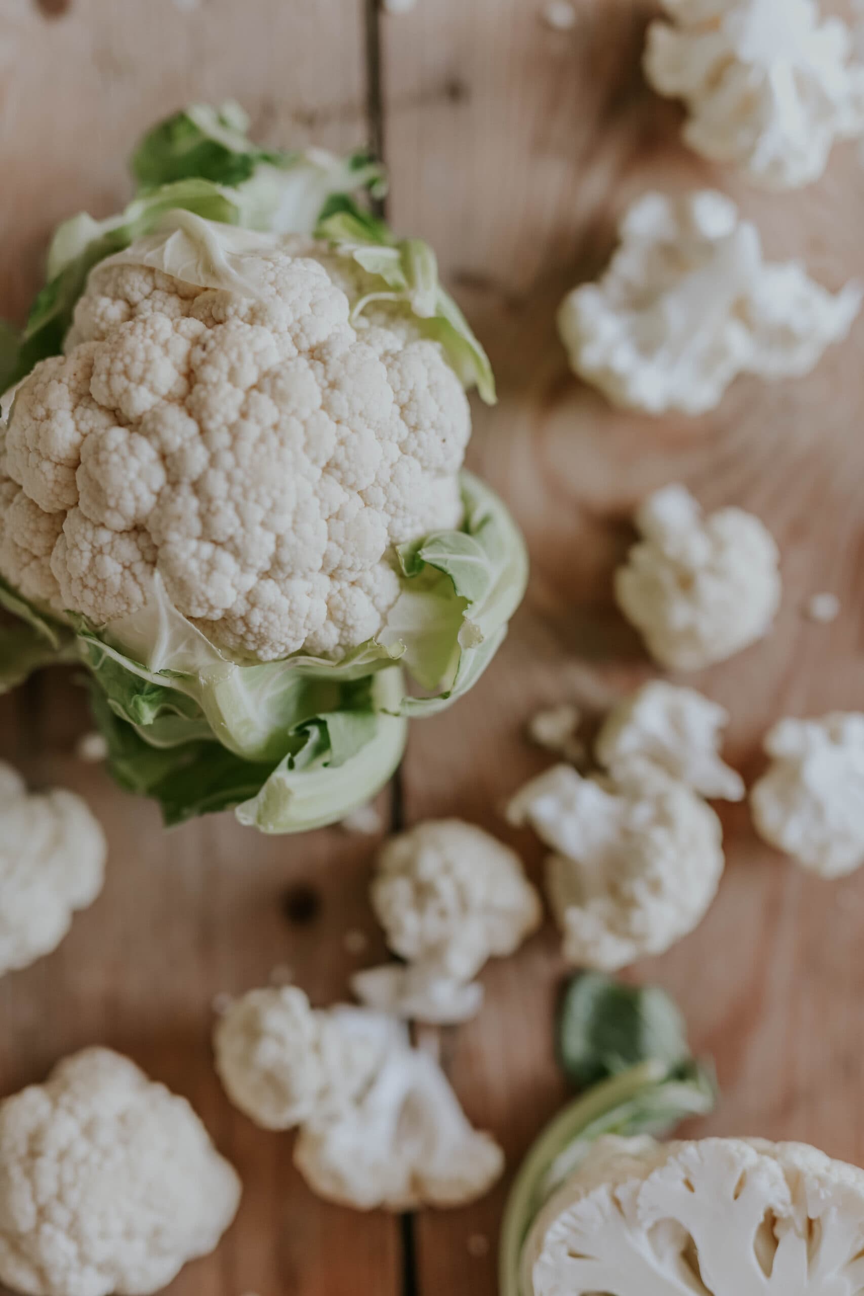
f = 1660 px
the white cauliflower at (353, 1102) breadth - 5.2 cm
the white cauliflower at (353, 1102) depth (from camera) - 49.1 cm
the leafy green wrapper leaf at (615, 1028) width (real) - 3.8 cm
the white cauliflower at (353, 1102) major axis length - 9.2 cm
